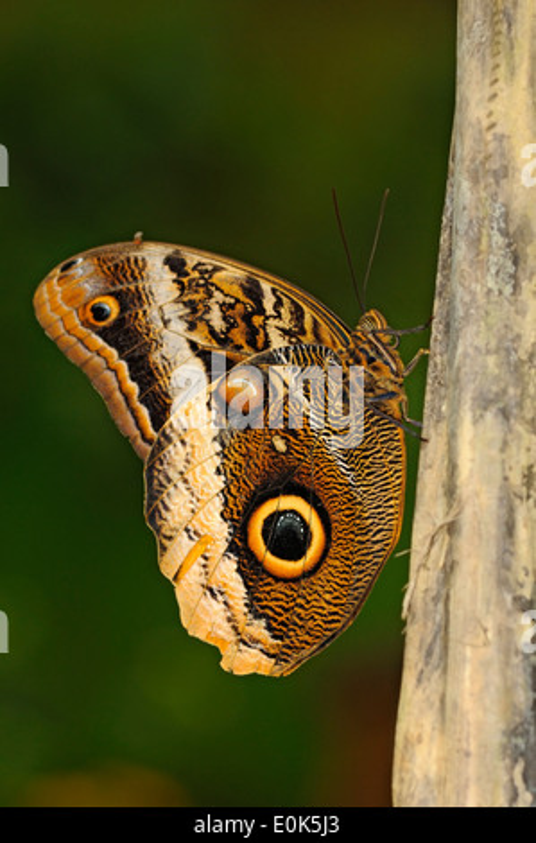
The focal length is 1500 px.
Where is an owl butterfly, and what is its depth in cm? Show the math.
Pixel: (257, 477)
Edge pixels: (135, 241), (339, 632)
Span in the image = √((339 - 135)² + (632 - 241)²) = 441 px
Actual span ≈ 9.4 cm
Distance from the camera = focal length · actual span / span in the image = 1500 · 9.4 / 441 = 32.0 cm
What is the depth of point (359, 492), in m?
0.32
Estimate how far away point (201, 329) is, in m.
0.33
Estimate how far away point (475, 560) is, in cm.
25.8
